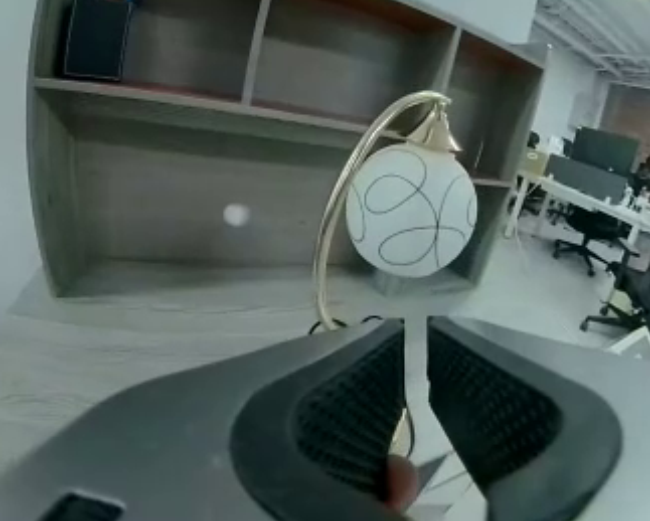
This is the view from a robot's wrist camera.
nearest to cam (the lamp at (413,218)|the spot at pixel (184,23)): lamp at (413,218)
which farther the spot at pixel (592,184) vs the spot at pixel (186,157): spot at pixel (592,184)
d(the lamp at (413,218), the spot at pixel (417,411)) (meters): 0.30
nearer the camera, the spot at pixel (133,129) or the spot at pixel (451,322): spot at pixel (451,322)
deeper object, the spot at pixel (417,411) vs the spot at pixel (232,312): spot at pixel (232,312)
